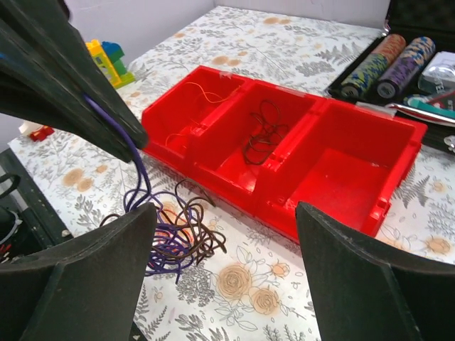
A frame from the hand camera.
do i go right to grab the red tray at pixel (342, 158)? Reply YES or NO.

YES

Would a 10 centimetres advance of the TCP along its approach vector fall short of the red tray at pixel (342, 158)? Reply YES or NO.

YES

